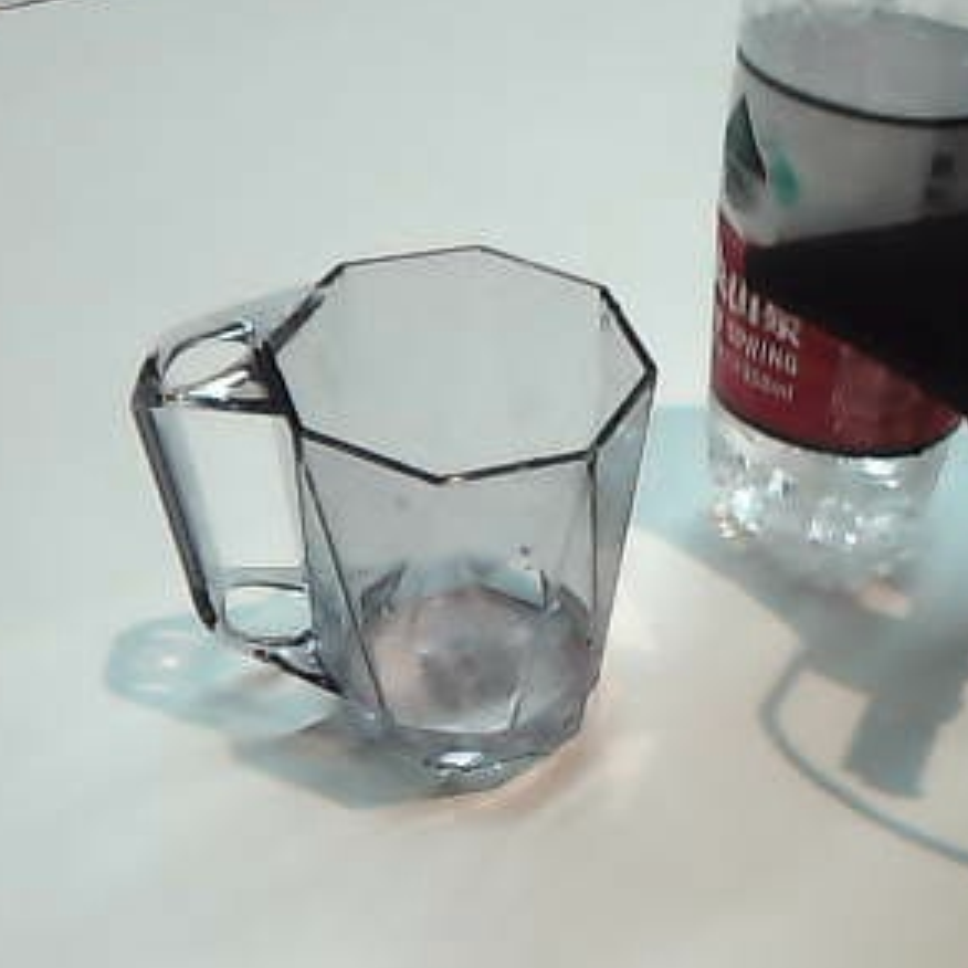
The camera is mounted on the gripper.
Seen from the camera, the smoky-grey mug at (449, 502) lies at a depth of 11.6 inches.
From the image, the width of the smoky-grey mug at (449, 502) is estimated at 4.2 inches.
